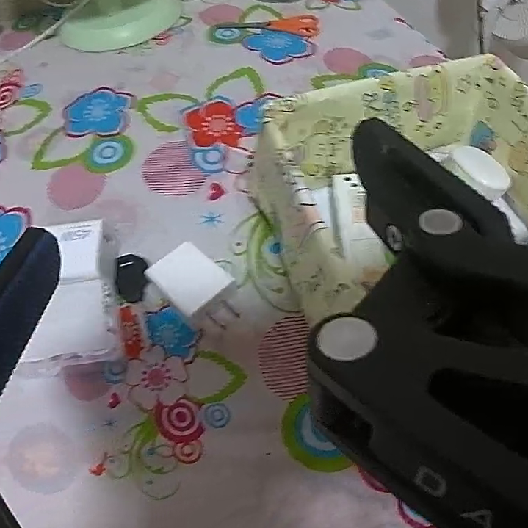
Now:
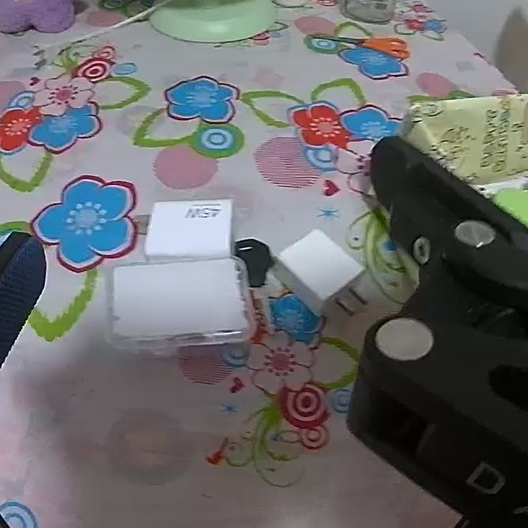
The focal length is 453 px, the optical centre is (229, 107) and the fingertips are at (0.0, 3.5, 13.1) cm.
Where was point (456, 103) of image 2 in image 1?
[324, 92]
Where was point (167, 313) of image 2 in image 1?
[48, 335]
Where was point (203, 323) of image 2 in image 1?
[77, 343]
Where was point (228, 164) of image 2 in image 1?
[116, 178]
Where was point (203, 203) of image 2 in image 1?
[76, 225]
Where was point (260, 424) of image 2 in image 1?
[136, 439]
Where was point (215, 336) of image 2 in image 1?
[89, 355]
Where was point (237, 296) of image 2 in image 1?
[103, 316]
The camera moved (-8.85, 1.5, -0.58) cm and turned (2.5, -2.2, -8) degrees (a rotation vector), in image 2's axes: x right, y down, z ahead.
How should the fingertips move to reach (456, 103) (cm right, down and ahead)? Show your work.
Same point in image 1: (324, 92)
Lens distortion: too large to triangulate
Estimated depth ≈ 28.5 cm
Right of the camera ≈ 15.7 cm
Down from the camera ≈ -0.3 cm
Offset = (right, down, depth) − fingertips = (15.7, -0.3, 28.5) − (0.0, 3.5, 13.1) = (15.7, -3.8, 15.4) cm
If I closed now, would that point be between the fingertips? no
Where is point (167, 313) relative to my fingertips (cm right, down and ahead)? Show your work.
Same point in image 1: (48, 335)
Lens distortion: too large to triangulate
Estimated depth ≈ 23.4 cm
Right of the camera ≈ -3.5 cm
Down from the camera ≈ 11.6 cm
Offset = (right, down, depth) − fingertips = (-3.5, 11.6, 23.4) − (0.0, 3.5, 13.1) = (-3.5, 8.1, 10.3) cm
If I closed now, would that point be between the fingertips? no
